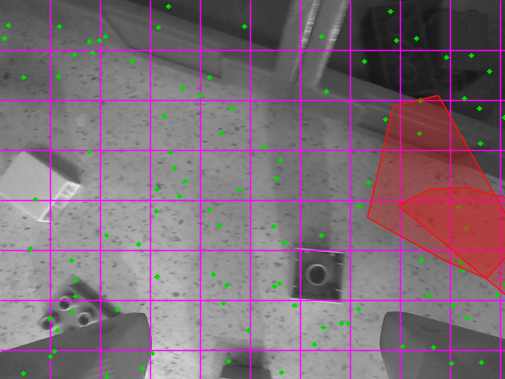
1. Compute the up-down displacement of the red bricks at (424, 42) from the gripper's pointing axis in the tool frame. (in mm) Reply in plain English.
Jog 73 mm up.
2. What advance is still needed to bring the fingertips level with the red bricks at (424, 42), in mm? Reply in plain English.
170 mm or so.
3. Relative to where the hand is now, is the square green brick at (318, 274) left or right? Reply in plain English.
Right.
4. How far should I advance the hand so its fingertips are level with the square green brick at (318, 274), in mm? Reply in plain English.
Roughly 98 mm ahead of the tips.
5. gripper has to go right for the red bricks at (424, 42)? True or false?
true
